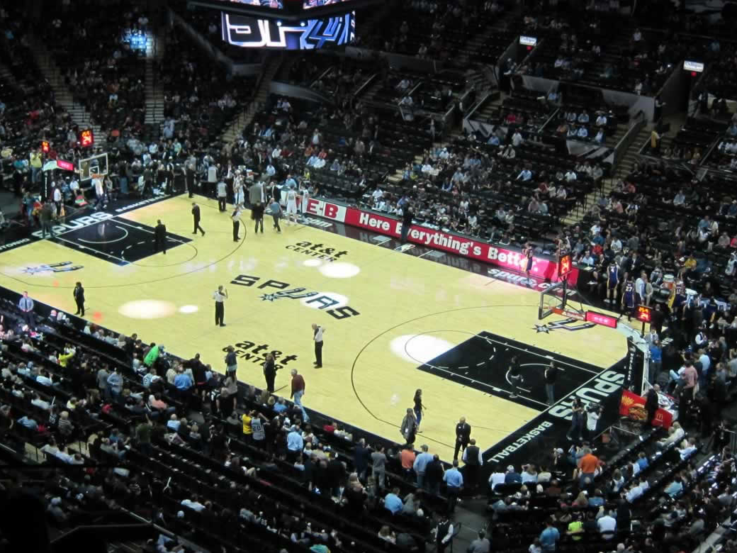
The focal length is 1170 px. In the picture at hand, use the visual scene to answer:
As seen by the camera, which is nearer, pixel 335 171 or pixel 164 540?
pixel 164 540

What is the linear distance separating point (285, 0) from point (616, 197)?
12884mm

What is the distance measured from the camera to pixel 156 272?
3738 centimetres

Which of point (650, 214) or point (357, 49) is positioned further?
point (357, 49)

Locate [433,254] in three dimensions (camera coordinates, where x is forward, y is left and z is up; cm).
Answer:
(3940, -218, 76)

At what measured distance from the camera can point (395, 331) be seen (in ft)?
109

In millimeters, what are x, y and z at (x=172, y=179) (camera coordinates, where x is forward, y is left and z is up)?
(45153, 7646, 3800)

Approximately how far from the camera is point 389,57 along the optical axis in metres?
50.3

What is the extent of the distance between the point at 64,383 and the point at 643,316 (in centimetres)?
1565

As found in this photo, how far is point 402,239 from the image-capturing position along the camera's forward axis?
133ft

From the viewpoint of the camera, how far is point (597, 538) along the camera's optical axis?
71.9 feet

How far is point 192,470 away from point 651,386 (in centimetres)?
1171

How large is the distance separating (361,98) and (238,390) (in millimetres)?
22212

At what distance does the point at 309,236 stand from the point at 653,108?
13.8 metres

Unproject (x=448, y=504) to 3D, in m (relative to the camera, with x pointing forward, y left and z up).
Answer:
(24.01, -1.62, -4.63)

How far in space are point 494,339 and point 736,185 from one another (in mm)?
11281

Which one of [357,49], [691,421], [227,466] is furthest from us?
[357,49]

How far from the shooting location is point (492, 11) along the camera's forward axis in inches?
1969

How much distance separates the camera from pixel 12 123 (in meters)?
46.8

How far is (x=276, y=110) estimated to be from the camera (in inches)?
1934

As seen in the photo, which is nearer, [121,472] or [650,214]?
[121,472]

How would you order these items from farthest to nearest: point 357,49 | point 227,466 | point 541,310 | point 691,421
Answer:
1. point 357,49
2. point 541,310
3. point 691,421
4. point 227,466

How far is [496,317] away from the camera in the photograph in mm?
34369
